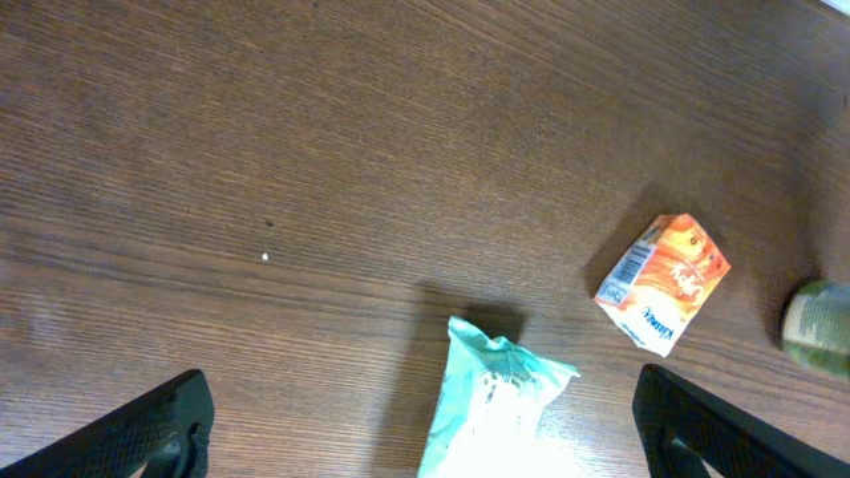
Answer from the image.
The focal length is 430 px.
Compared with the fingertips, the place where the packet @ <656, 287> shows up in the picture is higher.
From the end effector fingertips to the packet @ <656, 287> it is 212 mm.
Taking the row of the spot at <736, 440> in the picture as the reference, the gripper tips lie above it.
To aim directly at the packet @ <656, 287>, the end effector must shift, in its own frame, down.
